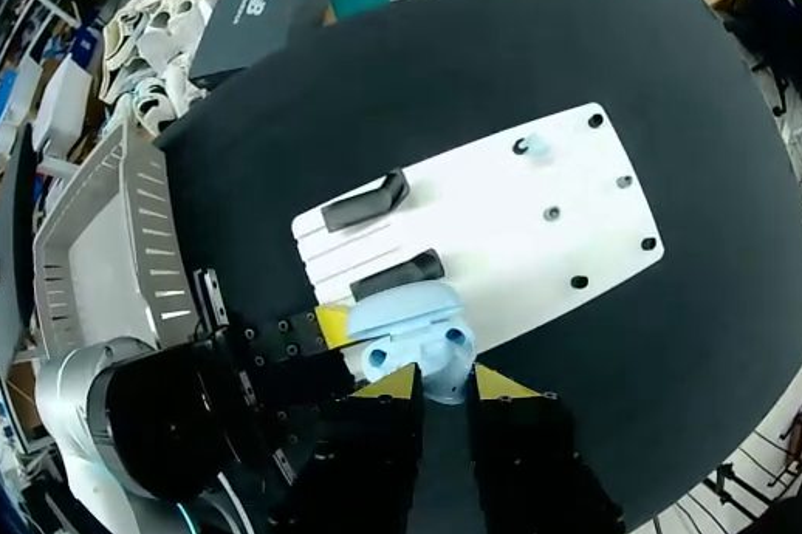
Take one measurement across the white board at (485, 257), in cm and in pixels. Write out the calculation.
Actual size ≈ 15.7 cm
Edge pixels: (440, 154), (519, 333)
Size in the image = sqrt((519 - 440)^2 + (333 - 154)^2) = 196 px
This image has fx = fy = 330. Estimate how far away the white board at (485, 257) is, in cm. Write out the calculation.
Depth = focal length * actual size / size in the image = 330 * 15.7 / 196 = 26.4 cm
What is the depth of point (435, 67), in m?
0.27
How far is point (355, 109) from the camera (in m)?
0.27
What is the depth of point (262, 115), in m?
0.27
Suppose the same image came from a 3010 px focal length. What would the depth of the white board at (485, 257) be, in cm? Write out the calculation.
Depth = focal length * actual size / size in the image = 3010 * 15.7 / 196 = 241.1 cm
